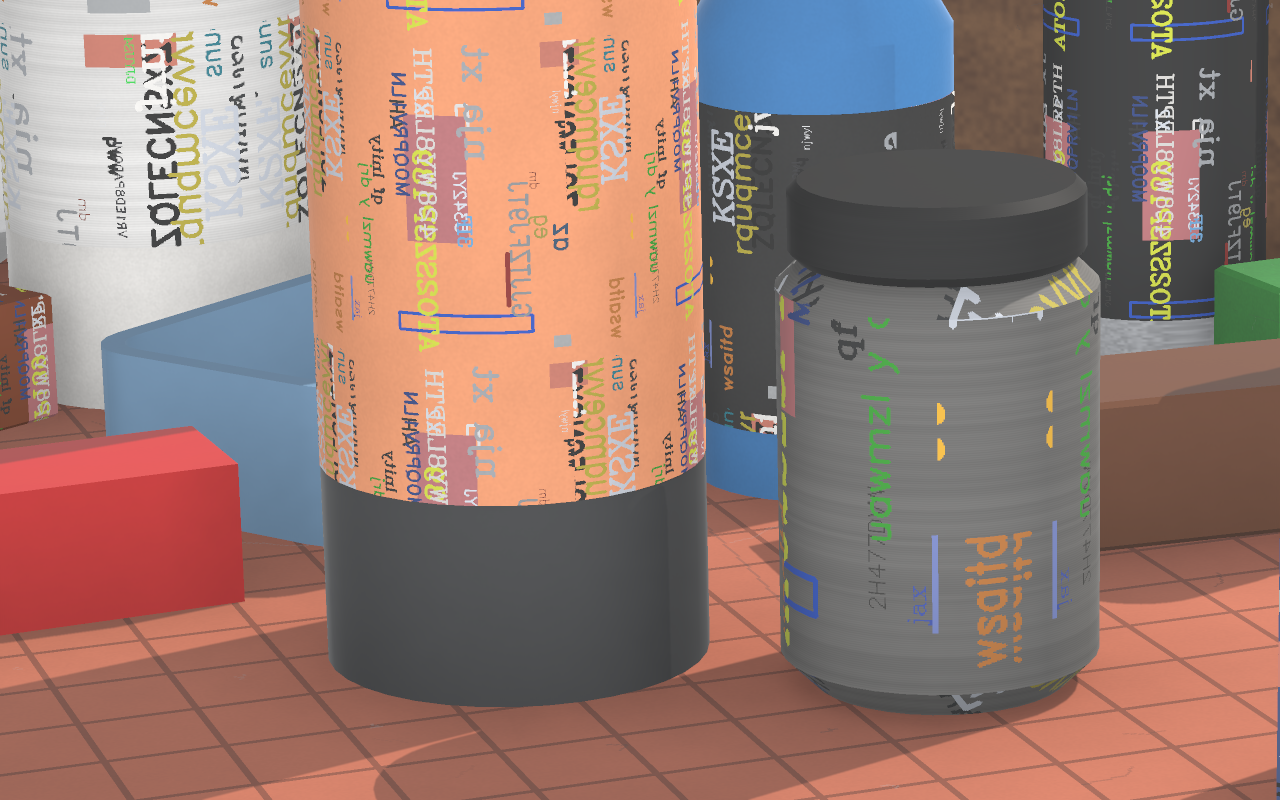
foreground pick, the surface at column 461, row 295 vs the surface at column 0, row 210 ... The surface at column 461, row 295.
the jar near column 938, row 430 depth value ... 82.7 cm.
range offset the surface at column 953, row 9 behind the surface at column 705, row 5 ... 18.6 cm.
the surface at column 940, row 582 depth (from camera) ... 83.4 cm.
distance camera to the surface at column 1129, row 521 ... 94.6 cm.
estimated depth of the surface at column 394, row 303 ... 84.3 cm.
